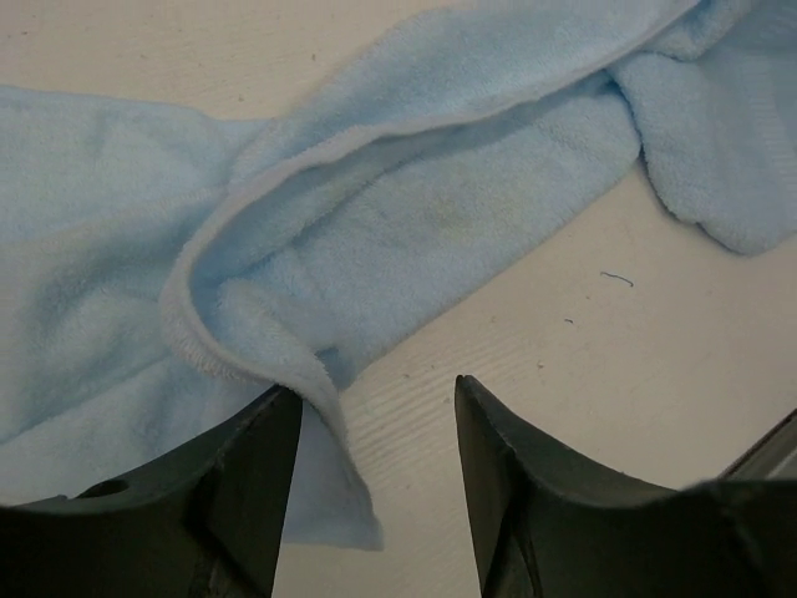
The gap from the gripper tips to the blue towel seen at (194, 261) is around 99 millimetres.
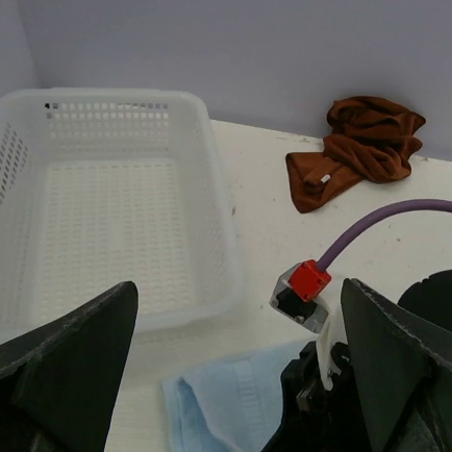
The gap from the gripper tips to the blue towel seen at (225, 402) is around 327 millimetres.
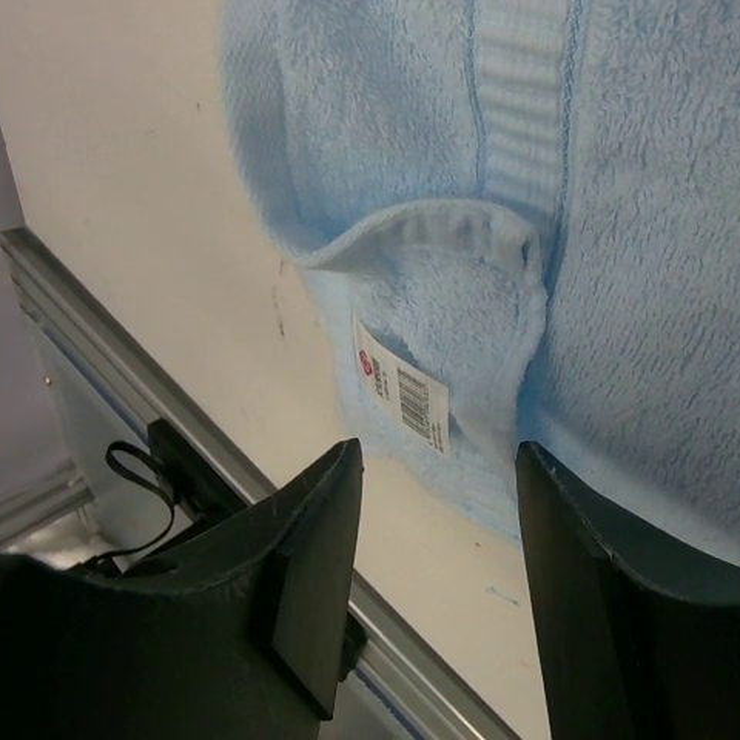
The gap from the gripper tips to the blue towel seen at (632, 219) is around 70 millimetres.
